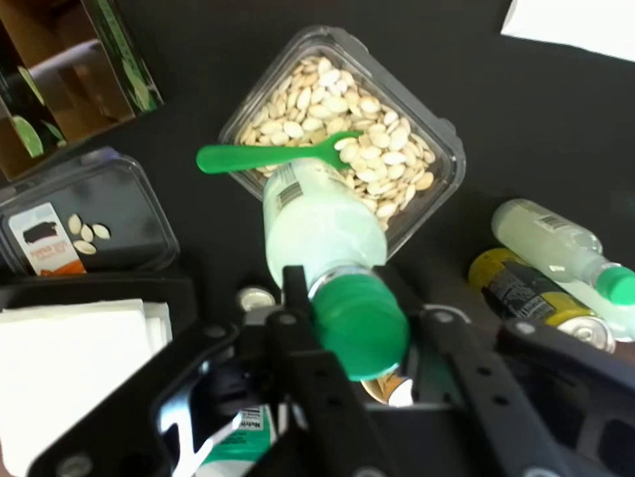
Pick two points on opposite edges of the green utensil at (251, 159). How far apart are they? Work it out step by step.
Physical size ≈ 12.5 cm
Edges: (197, 165), (338, 150)
Size in pixels = sqrt((338 - 197)^2 + (165 - 150)^2) = 142 px
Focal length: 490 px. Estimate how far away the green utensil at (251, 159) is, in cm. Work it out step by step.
Depth = focal length * physical size / size in pixels = 490 * 12.5 / 142 = 43.1 cm
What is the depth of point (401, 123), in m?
0.412
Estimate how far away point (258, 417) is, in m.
0.408
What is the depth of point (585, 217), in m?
0.488
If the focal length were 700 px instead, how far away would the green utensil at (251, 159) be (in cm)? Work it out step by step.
Depth = focal length * physical size / size in pixels = 700 * 12.5 / 142 = 61.6 cm
